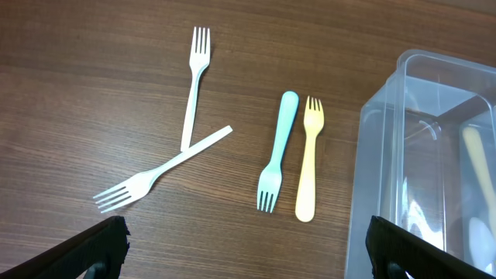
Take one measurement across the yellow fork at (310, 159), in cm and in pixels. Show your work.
True size ~ 15.8 cm
Edge pixels: (304, 222), (316, 98)
Apparent size = sqrt((316 - 304)**2 + (222 - 98)**2) = 125 px
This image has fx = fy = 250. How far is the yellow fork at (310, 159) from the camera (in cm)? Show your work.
Distance from the camera = focal length * true size / apparent size = 250 * 15.8 / 125 = 31.6 cm
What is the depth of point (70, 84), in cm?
31.8
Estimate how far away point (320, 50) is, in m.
0.366
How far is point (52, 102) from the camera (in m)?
0.309
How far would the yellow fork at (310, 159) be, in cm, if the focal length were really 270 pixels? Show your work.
Distance from the camera = focal length * true size / apparent size = 270 * 15.8 / 125 = 34.1 cm
